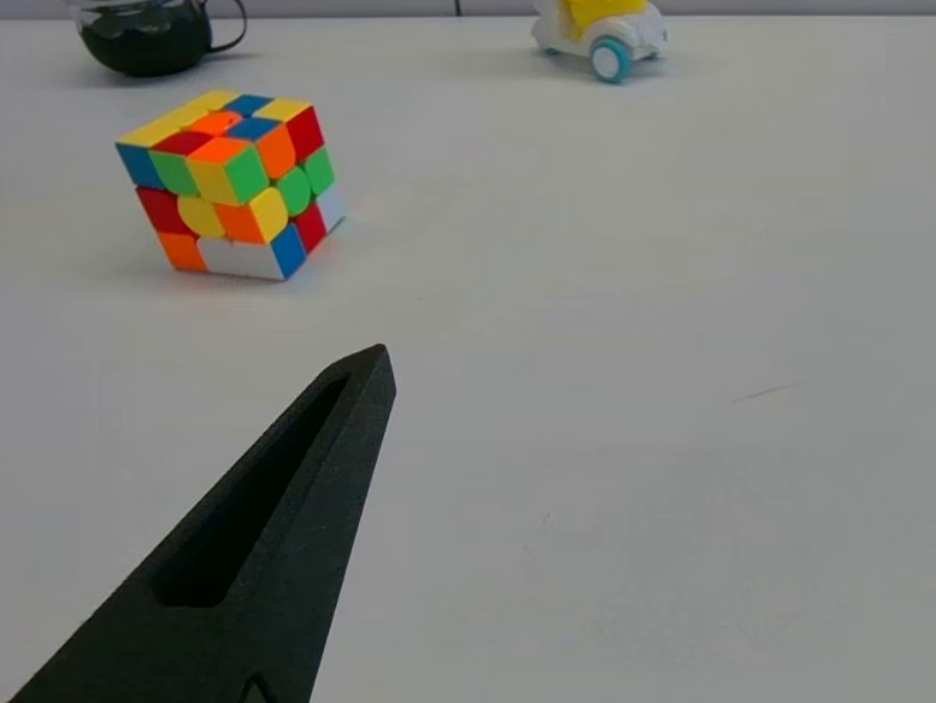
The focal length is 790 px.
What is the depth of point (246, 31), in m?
0.66
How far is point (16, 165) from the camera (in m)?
0.49
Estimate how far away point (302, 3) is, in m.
0.67
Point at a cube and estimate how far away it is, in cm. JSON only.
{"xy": [227, 162], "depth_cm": 34.4}
